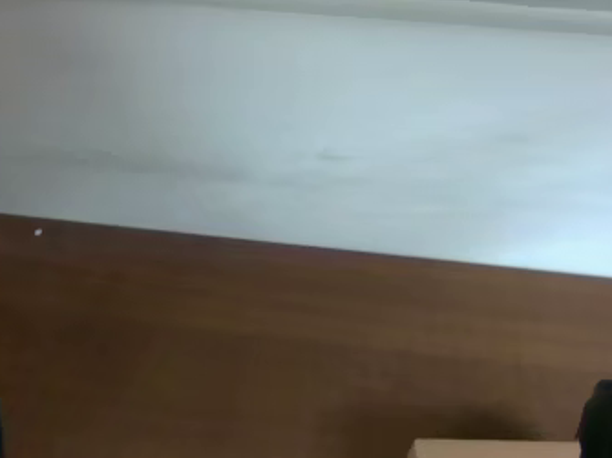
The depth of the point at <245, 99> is 672 mm.
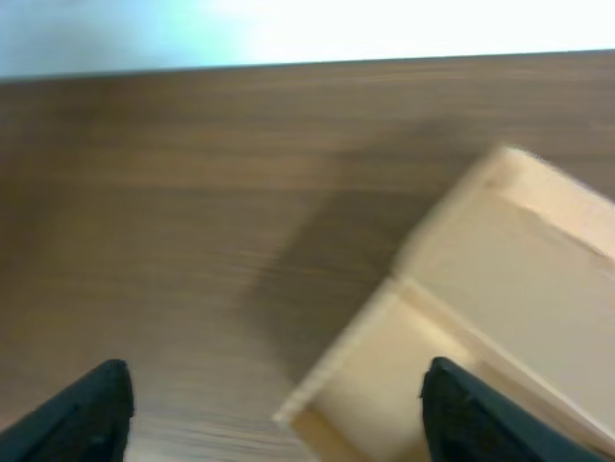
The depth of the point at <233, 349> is 410 mm.
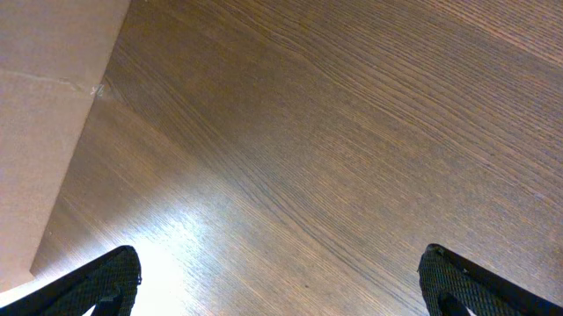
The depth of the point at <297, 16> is 324 mm.
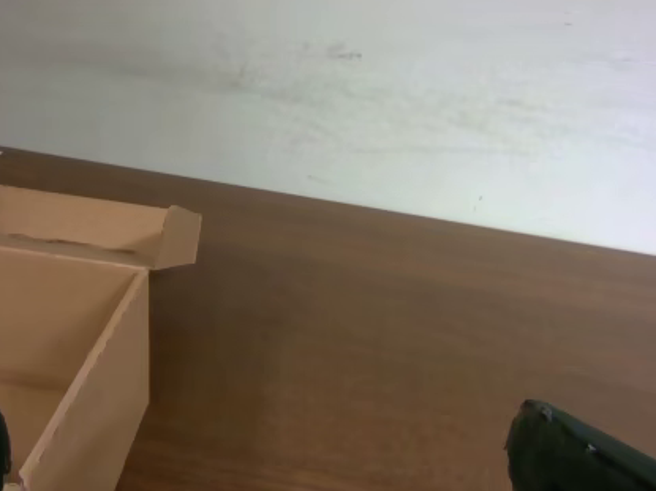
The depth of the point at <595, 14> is 527 mm.
